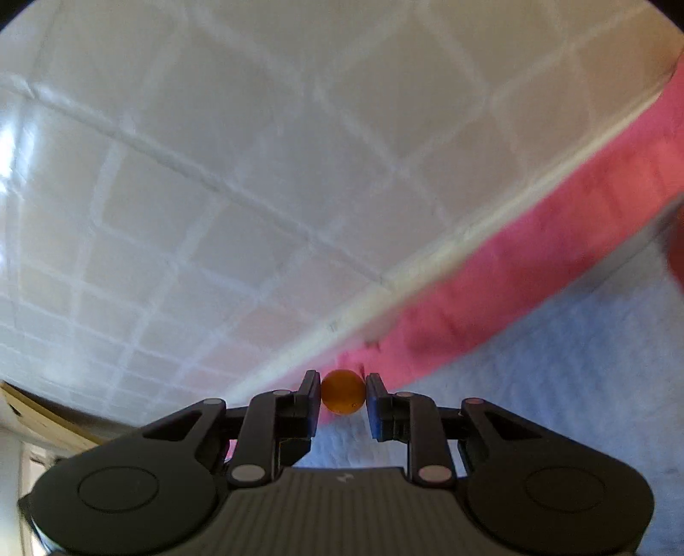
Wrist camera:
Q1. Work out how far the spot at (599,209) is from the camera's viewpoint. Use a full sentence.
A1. The depth at the spot at (599,209) is 162 mm.

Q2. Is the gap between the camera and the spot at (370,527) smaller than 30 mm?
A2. no

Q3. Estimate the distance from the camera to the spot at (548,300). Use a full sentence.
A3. Seen from the camera, the spot at (548,300) lies at a depth of 186 mm.

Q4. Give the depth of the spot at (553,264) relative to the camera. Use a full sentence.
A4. The camera sees the spot at (553,264) at a depth of 185 mm.

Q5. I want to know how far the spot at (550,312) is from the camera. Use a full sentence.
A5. In this image, the depth of the spot at (550,312) is roughly 182 mm.

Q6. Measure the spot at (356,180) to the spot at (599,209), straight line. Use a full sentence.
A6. In the real scene, the spot at (356,180) and the spot at (599,209) are separated by 171 mm, point to point.

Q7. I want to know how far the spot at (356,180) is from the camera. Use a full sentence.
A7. The picture puts the spot at (356,180) at a depth of 177 mm.

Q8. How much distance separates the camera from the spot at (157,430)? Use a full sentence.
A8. In camera coordinates, the spot at (157,430) has a depth of 68 mm.

